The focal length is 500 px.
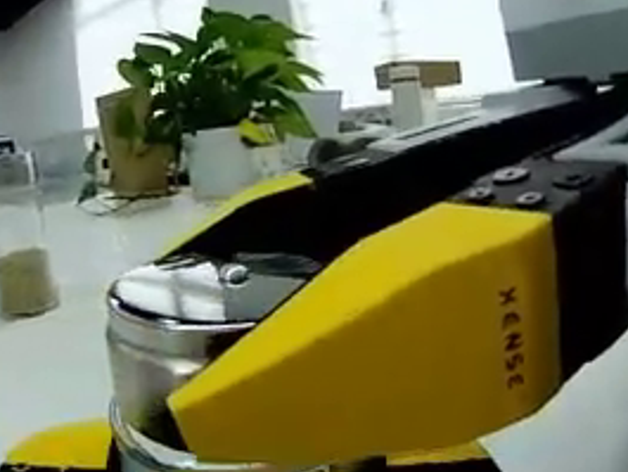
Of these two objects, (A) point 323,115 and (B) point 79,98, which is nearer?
(A) point 323,115

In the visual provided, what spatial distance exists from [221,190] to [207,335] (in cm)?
82.6

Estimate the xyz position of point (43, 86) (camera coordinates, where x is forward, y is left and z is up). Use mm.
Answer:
(4197, 2623, 1449)

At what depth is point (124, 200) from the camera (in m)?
1.030

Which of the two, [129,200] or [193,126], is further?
[129,200]

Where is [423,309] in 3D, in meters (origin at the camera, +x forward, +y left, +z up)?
(0.061, -0.014, -0.009)

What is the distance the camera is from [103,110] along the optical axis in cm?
105.2

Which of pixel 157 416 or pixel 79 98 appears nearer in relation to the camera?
pixel 157 416

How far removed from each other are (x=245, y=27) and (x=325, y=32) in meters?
1.818

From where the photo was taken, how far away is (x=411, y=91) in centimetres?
101.4

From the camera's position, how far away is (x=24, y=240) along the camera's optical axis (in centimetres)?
32.6

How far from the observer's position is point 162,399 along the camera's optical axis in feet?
0.245

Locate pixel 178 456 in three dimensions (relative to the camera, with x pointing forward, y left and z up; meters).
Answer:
(0.073, 0.021, -0.036)

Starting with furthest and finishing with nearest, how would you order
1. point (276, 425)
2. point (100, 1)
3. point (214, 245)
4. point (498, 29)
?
point (100, 1)
point (498, 29)
point (214, 245)
point (276, 425)

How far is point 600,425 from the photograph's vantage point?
0.509 feet

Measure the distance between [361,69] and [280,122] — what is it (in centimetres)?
163.0

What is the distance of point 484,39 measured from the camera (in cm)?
207.7

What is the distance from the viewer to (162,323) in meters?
0.075

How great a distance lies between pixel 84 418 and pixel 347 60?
2.504m

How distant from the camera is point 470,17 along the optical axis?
6.820ft

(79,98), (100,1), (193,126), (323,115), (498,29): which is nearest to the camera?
(193,126)

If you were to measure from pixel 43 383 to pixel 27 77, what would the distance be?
17.300 feet

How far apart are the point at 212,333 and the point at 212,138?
81.8 centimetres
